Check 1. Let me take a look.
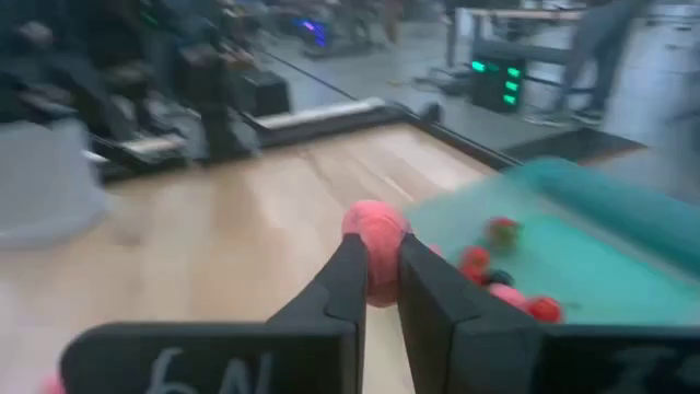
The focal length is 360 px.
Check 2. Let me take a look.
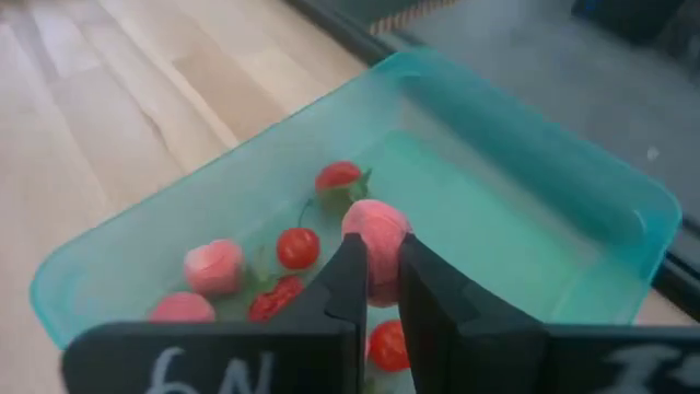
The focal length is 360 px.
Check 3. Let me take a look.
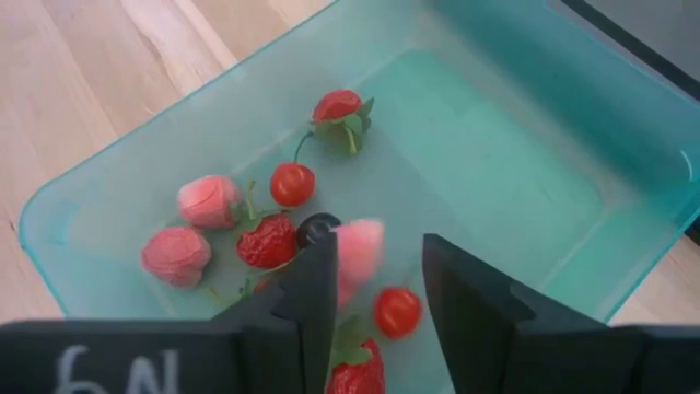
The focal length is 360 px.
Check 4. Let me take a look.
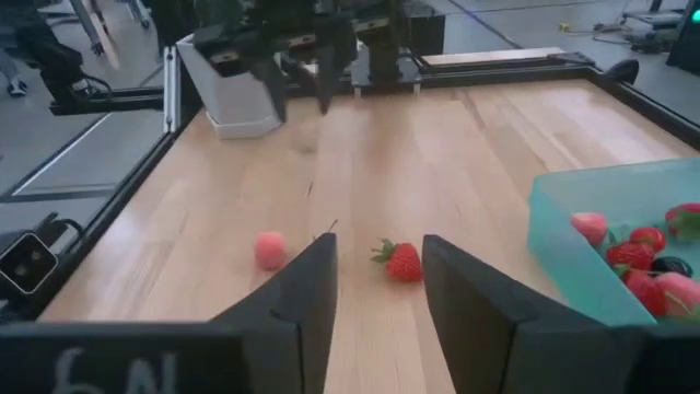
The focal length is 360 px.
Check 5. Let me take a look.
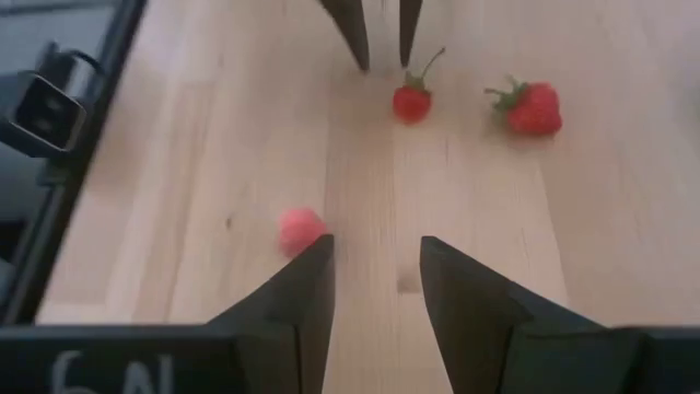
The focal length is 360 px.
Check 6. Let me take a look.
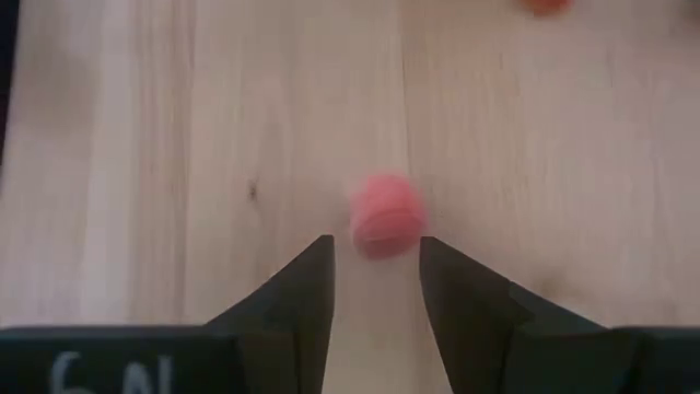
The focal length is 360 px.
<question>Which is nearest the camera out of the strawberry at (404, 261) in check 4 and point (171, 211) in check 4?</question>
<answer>the strawberry at (404, 261) in check 4</answer>
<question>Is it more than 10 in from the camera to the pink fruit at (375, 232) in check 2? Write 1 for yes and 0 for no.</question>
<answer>0</answer>
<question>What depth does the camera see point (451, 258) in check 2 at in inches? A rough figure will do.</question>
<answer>9 in</answer>
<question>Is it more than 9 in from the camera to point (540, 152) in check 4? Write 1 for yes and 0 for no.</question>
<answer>1</answer>
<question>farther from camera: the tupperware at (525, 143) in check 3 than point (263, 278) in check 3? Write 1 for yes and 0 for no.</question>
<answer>1</answer>
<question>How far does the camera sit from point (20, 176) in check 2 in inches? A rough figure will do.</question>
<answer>9 in</answer>
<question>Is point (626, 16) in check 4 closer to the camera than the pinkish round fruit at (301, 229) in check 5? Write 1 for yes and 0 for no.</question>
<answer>0</answer>
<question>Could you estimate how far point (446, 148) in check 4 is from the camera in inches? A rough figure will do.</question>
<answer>19 in</answer>
